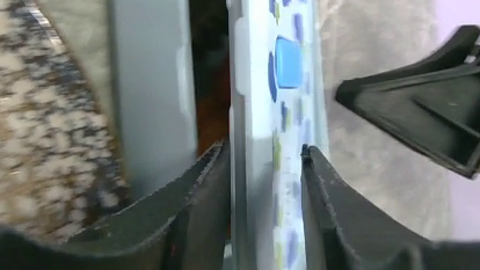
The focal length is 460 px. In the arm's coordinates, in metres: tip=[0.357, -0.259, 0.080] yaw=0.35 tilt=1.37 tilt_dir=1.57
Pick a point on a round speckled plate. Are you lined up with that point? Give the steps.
Round speckled plate: at (16, 151)
Where the gripper would land if it went straight down: (266, 153)
Error right in the picture ≈ -0.049 m
Error up in the picture ≈ -0.002 m
Picture right, in the arm's axes = (cos(yaw), sin(yaw)) = (cos(0.35), sin(0.35)) = (0.939, 0.343)
Picture up, in the arm's axes = (-sin(yaw), cos(yaw)) = (-0.343, 0.939)
Move = error right × picture right + error up × picture up = -0.049 × (0.939, 0.343) + (-0.002) × (-0.343, 0.939) = (-0.045, -0.019) m
New position = tip + move = (0.357, -0.259) + (-0.045, -0.019) = (0.312, -0.278) m
Length of the move = √((-0.045)² + (-0.019)²) = 0.049 m
Lined up (within 0.02 m)? 0.049 ≥ 0.02, so no
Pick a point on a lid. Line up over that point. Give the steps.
Lid: at (277, 112)
Where the gripper would land if it went straight down: (266, 153)
Error right in the picture ≈ -0.002 m
Error up in the picture ≈ 0.013 m
Picture right, in the arm's axes = (cos(yaw), sin(yaw)) = (cos(0.35), sin(0.35)) = (0.939, 0.343)
Picture up, in the arm's axes = (-sin(yaw), cos(yaw)) = (-0.343, 0.939)
Move = error right × picture right + error up × picture up = -0.002 × (0.939, 0.343) + 0.013 × (-0.343, 0.939) = (-0.006, 0.012) m
New position = tip + move = (0.357, -0.259) + (-0.006, 0.012) = (0.351, -0.247) m
Length of the move = √((-0.006)² + 0.012²) = 0.013 m
Lined up already (within 0.02 m)? 0.013 < 0.02, so yes
